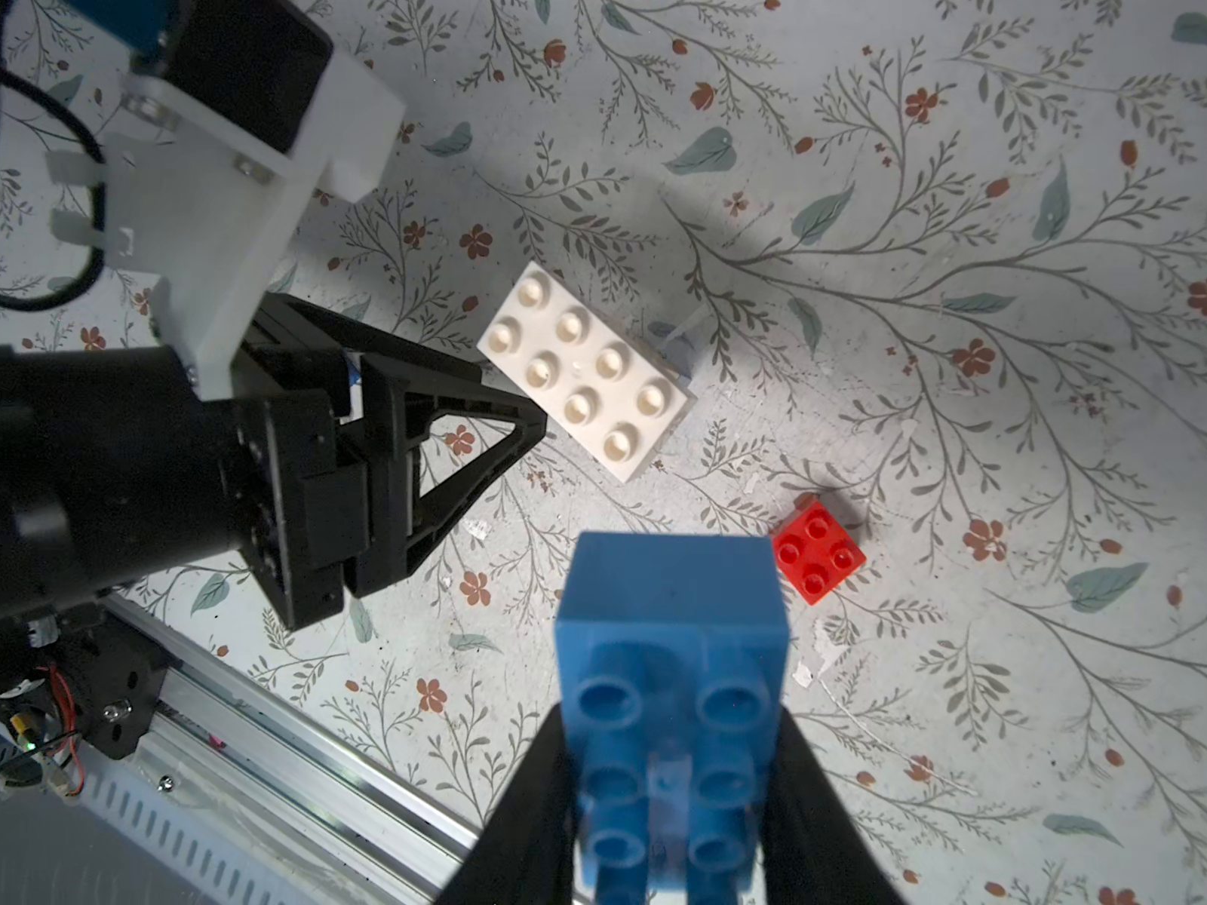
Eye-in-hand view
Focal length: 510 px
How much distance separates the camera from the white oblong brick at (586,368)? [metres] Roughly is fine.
From where the picture was taken, the white oblong brick at (586,368) is about 0.15 metres away.
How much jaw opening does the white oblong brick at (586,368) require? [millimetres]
The estimated width of the white oblong brick at (586,368) is 32 millimetres.
